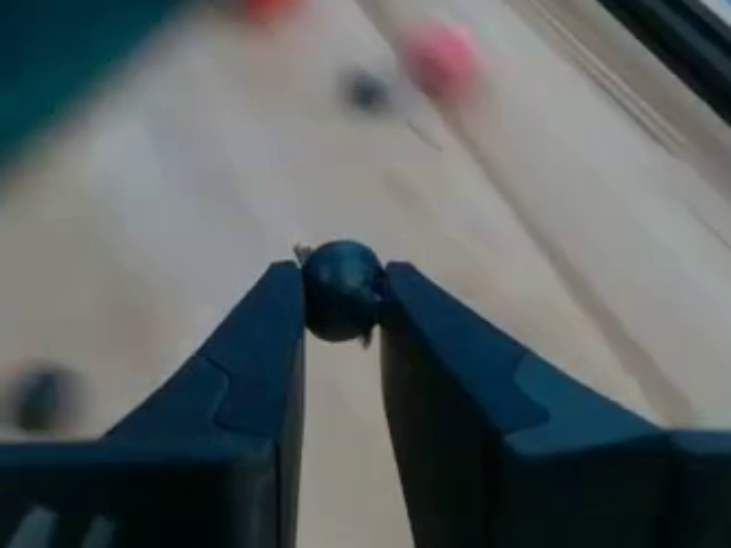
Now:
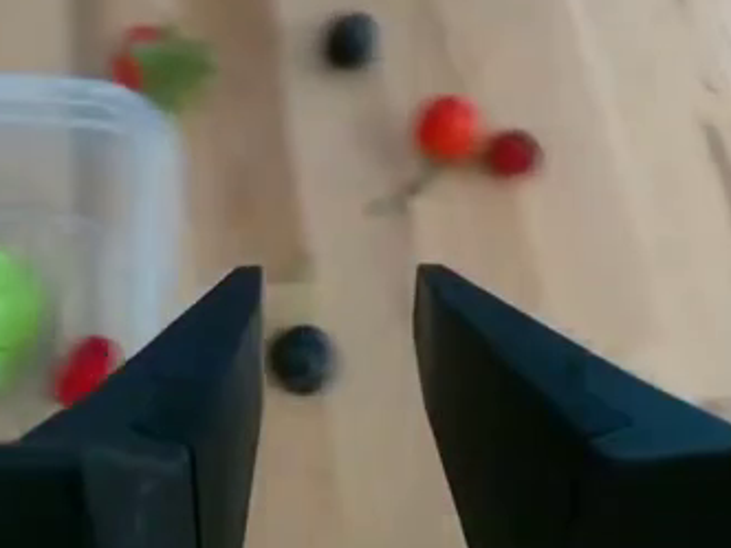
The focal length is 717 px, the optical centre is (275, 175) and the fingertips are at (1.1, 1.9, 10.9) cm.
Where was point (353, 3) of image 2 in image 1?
[46, 345]
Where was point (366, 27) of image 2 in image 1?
[55, 383]
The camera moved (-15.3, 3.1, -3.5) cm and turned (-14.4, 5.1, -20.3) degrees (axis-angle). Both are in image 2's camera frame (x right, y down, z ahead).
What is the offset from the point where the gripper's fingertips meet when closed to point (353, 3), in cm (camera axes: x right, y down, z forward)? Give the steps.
Match in image 1: (46, 345)
Lens distortion: small
With the camera's turn undone = (46, 345) rotated by (14.4, -5.1, 20.3) degrees = (-36, 65)
Disparity in x = -36 - 353 = -389 px
Pixels from centre = -36 - 275 = -311 px
Depth = (focal length * move right - pixels from centre * move ahead) / disparity = (717 * (-15.3) - (-311) * (-3.5)) / (-389) = (-10970.1 - 1088.5) / (-389) = -12058.6 / (-389) = 31.0 cm
Right of the camera = (x - centre x) * depth / focal length = (353 - 275) * 31.0 / 717 = 3.4 cm
Down from the camera = (y - centre y) * depth / focal length = (3 - 175) * 31.0 / 717 = -7.4 cm
Offset = (right, down, depth) - fingertips = (3.4, -7.4, 31.0) - (1.1, 1.9, 10.9) = (2.3, -9.3, 20.1) cm
Would the fingertips close on that exact spot? no
